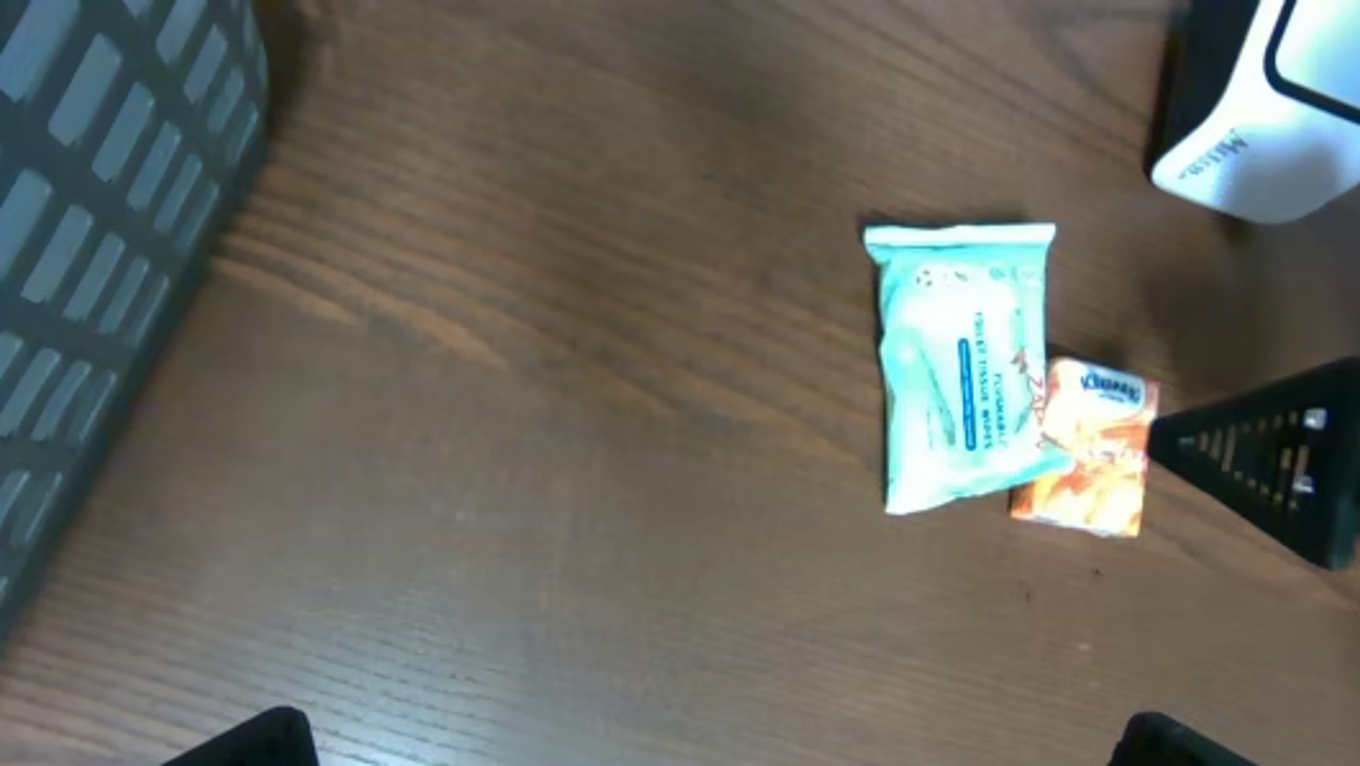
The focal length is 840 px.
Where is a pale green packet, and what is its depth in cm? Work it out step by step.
Pixel: (961, 272)
Endpoints: (958, 225), (978, 493)
Span in the image = √((978 - 958)² + (493 - 225)²) = 269 px
Actual span ≈ 12.3 cm
Distance from the camera = focal length × actual span / span in the image = 840 × 12.3 / 269 = 38.4 cm
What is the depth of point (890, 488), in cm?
37.5
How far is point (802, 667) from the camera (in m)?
0.368
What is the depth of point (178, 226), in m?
0.279
